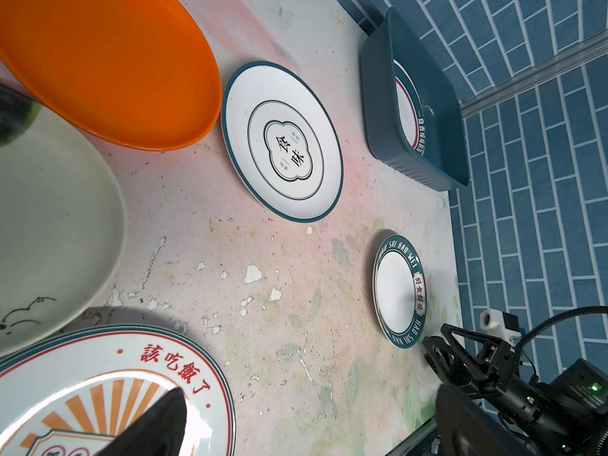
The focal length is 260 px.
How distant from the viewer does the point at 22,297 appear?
0.523ft

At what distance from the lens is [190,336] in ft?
0.719

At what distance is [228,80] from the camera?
0.966 ft

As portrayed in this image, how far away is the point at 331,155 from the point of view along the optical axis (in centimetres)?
37.4

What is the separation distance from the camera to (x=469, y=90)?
727 mm

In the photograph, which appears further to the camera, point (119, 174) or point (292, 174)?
point (292, 174)

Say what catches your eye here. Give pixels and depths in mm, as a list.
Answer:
- cream plate (34, 236): 170 mm

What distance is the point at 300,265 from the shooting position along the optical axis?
314 millimetres

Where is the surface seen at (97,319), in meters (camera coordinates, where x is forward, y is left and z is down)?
(0.183, 0.149, 0.062)

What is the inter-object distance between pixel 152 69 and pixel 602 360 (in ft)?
2.931

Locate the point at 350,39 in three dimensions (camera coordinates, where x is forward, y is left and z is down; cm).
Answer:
(48.7, -8.5, -31.6)

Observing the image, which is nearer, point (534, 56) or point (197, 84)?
point (197, 84)

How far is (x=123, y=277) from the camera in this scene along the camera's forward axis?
0.197 m

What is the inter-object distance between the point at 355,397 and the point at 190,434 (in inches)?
8.75

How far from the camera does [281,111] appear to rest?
13.06 inches

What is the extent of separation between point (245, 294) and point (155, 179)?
0.126 m

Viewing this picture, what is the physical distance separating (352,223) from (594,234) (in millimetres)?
580
